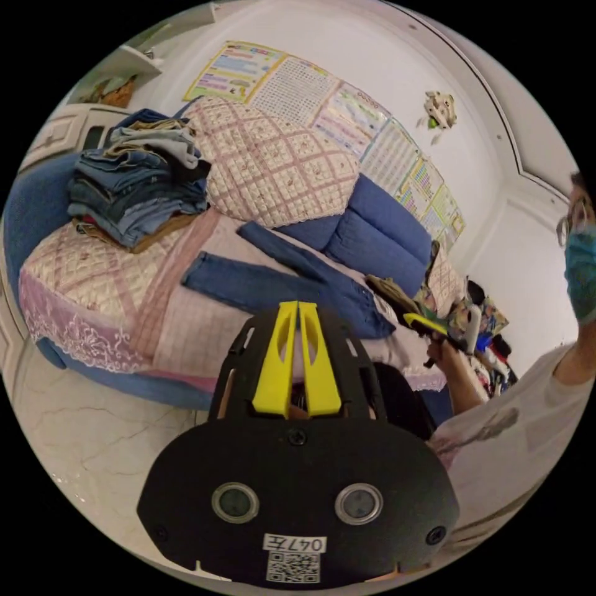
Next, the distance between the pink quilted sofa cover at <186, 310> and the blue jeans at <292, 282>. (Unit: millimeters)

320 millimeters

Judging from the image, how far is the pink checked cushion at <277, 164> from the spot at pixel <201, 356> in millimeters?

859 millimeters

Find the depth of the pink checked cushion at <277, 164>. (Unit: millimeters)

672 millimeters

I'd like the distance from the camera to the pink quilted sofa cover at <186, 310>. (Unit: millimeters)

295 millimeters

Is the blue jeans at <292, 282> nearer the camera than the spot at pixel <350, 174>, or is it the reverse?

the blue jeans at <292, 282>

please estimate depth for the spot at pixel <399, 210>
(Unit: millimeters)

1052 millimeters

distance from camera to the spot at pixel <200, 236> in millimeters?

506 millimeters

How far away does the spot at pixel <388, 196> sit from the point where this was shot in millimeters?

1002 millimeters

